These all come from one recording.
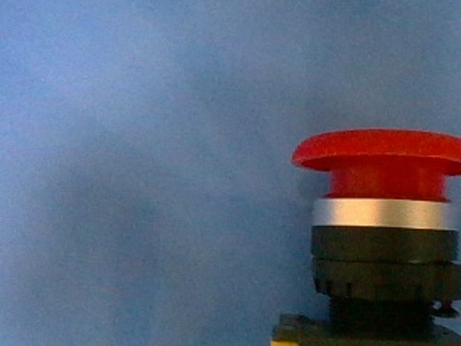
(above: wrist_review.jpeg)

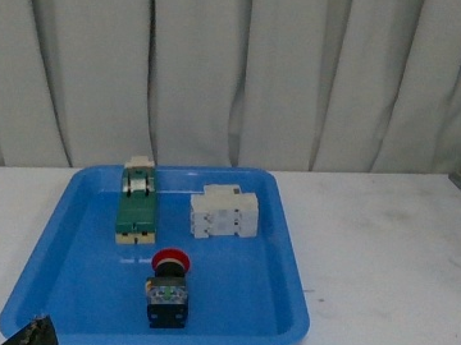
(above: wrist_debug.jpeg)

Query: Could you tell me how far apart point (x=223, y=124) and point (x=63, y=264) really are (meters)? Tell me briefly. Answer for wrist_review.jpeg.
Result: Straight line: 0.052 meters.
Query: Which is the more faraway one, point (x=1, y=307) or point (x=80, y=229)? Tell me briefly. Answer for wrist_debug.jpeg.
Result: Looks like point (x=80, y=229).
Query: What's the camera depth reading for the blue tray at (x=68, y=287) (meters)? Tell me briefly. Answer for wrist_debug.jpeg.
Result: Its depth is about 0.507 meters.
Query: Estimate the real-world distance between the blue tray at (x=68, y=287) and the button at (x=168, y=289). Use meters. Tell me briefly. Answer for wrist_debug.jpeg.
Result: The distance is about 0.123 meters.
